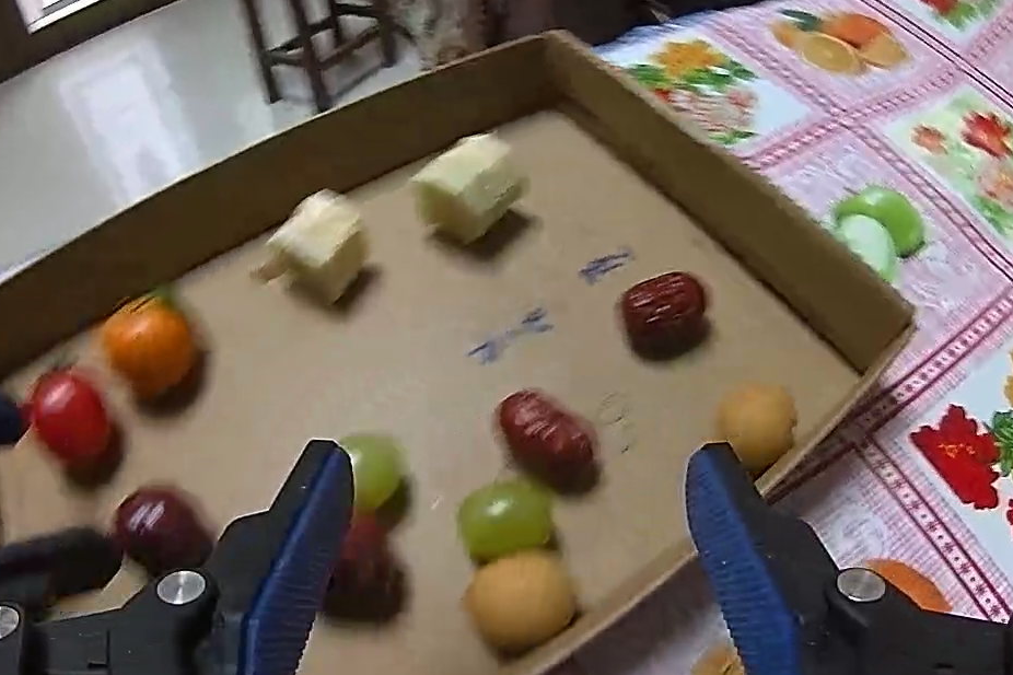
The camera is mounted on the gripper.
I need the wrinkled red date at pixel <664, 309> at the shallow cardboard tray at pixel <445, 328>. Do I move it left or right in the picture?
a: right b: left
b: left

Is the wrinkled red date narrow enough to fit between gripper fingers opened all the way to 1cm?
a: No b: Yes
a: No

